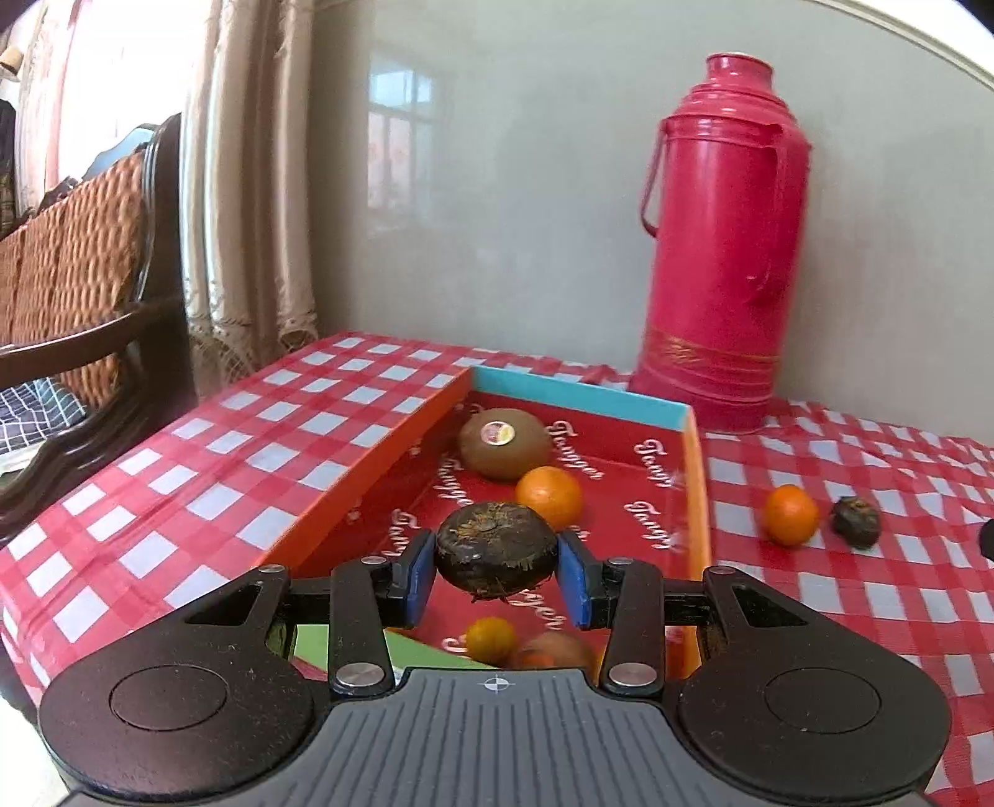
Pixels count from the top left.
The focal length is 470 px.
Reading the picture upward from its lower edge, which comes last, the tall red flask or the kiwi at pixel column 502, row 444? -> The tall red flask
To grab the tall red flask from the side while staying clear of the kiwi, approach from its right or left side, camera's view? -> Right
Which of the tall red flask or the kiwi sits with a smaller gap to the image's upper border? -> The tall red flask
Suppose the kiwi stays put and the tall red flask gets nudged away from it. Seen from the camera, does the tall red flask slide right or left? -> Right
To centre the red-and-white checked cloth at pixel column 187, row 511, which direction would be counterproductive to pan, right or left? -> Right
